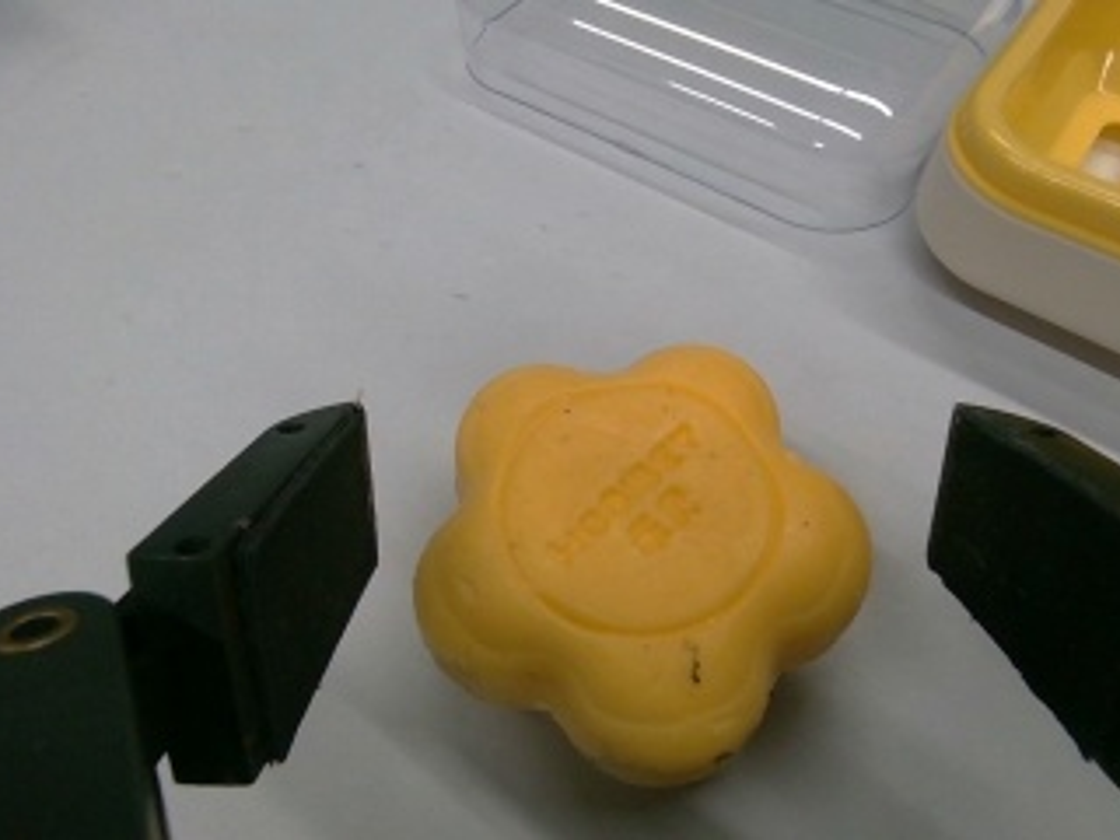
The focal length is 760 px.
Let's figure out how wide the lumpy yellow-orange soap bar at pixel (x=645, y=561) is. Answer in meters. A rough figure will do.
0.06 m

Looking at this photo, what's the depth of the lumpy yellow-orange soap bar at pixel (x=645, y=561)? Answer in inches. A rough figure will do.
4 in

